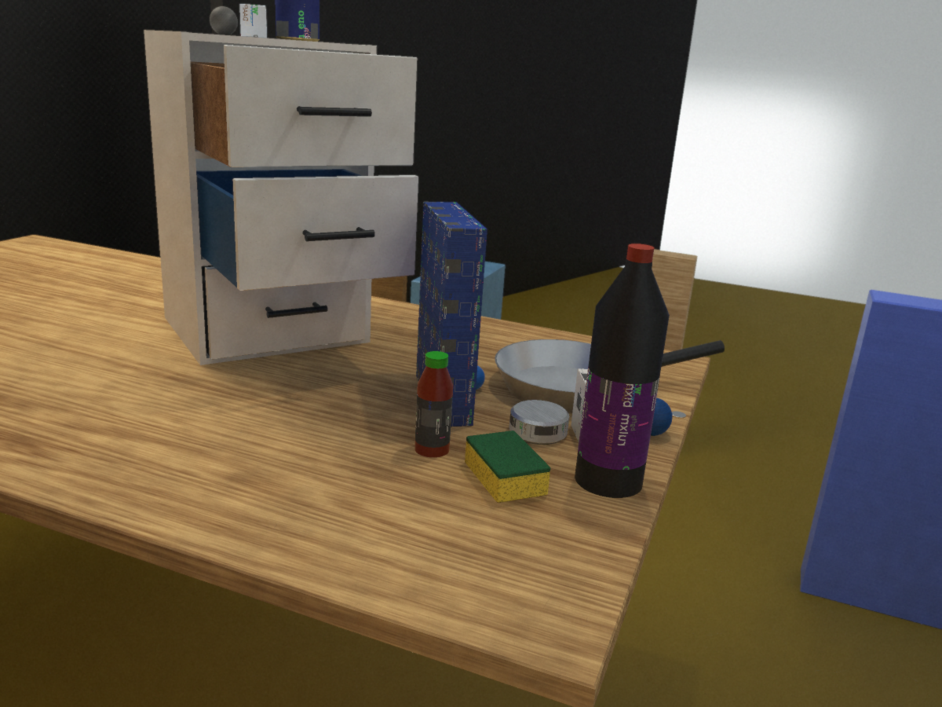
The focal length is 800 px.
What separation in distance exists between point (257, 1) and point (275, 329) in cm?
148.6

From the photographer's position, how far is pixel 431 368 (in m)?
1.041

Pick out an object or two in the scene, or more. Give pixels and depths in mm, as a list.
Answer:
- box (253,20): 1225 mm
- can (539,422): 1117 mm

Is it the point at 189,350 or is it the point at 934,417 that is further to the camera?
the point at 934,417

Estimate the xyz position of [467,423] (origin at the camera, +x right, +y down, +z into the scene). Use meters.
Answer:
(-0.005, 0.103, 1.169)

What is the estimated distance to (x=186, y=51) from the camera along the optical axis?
1157 mm

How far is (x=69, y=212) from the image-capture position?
110.55 inches

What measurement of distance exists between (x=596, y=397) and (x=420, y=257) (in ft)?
10.735

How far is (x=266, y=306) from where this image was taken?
4.390 feet

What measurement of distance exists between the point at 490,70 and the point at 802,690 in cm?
329.5

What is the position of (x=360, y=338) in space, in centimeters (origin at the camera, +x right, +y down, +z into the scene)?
(-20.1, -2.6, 145.3)

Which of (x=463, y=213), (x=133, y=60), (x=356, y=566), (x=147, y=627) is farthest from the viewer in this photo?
(x=133, y=60)

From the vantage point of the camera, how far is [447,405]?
1054 mm

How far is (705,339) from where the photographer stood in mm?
4265

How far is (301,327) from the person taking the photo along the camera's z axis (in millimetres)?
1385

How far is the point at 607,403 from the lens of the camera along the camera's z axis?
37.97 inches

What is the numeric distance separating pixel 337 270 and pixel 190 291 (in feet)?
0.963

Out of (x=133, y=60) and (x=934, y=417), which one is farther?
(x=133, y=60)
